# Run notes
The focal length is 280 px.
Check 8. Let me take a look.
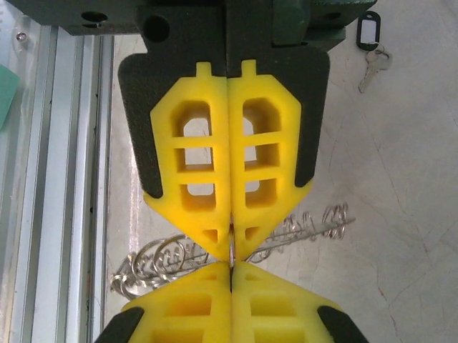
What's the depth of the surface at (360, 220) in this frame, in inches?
Approx. 9.8 inches

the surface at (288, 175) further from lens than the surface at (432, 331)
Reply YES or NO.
NO

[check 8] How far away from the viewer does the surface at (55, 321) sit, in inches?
Approx. 9.3 inches

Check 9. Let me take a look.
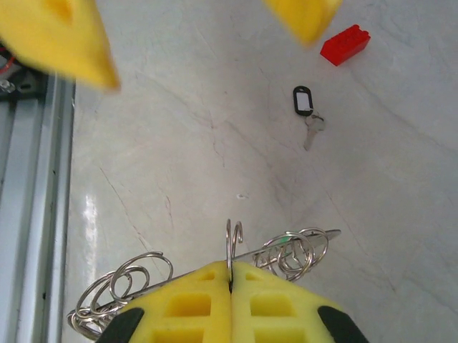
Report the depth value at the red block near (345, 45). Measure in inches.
Approx. 14.6 inches

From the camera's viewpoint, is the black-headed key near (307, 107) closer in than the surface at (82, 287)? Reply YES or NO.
NO

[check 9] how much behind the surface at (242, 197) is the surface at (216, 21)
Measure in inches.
Approx. 4.9 inches

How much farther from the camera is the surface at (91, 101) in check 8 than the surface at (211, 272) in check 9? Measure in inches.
7.9 inches

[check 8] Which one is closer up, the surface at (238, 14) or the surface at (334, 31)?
The surface at (238, 14)

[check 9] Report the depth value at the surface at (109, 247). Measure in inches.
Approx. 9.8 inches

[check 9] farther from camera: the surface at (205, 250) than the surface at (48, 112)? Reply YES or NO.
NO

